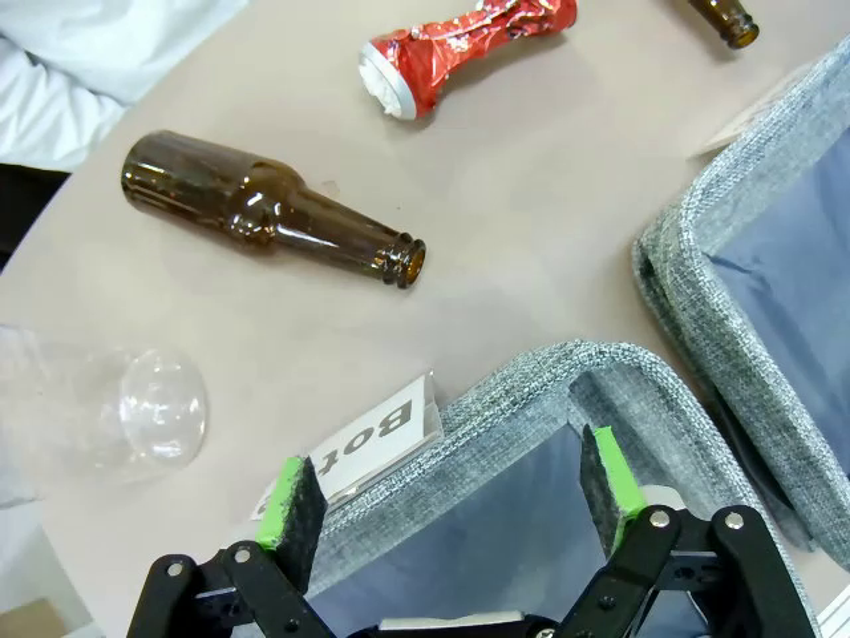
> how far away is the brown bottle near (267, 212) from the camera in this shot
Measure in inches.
8.9 inches
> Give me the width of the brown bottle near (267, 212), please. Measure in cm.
4.4 centimeters
